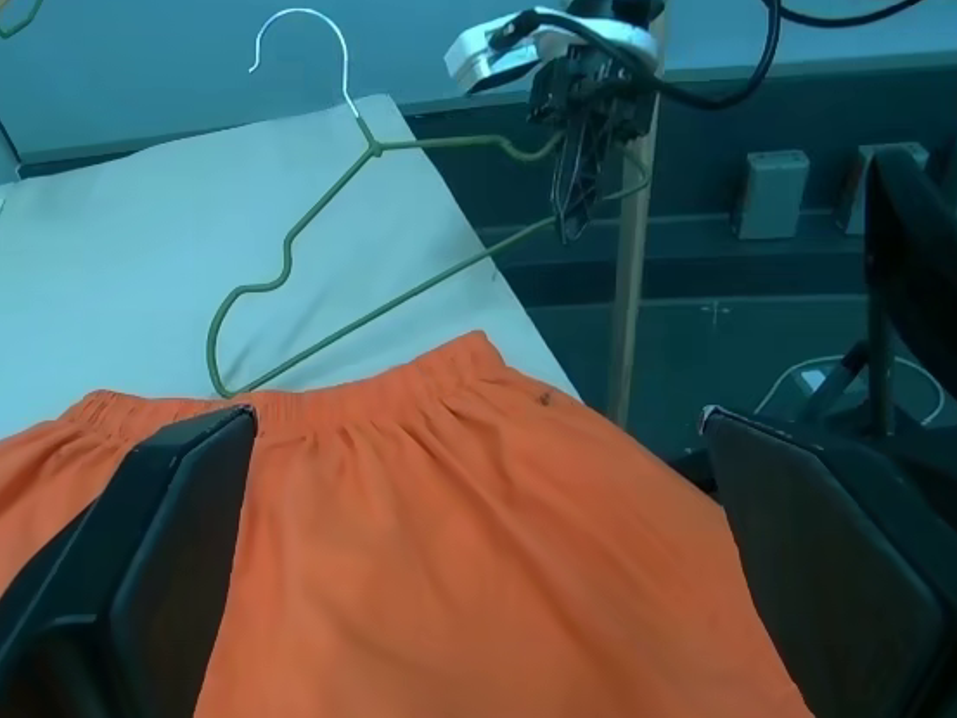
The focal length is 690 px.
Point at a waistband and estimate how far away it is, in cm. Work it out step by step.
Location: (125, 417)
Edges: (89, 429), (504, 364)
Size in pixels = √((504 - 89)² + (429 - 364)²) = 420 px
Physical size ≈ 21.8 cm
Distance = focal length × physical size / size in pixels = 690 × 21.8 / 420 = 35.8 cm
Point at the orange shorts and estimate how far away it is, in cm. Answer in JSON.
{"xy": [478, 583], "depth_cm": 26.0}
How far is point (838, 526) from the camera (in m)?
0.072
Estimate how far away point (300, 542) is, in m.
0.281
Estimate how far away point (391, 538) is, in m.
0.281
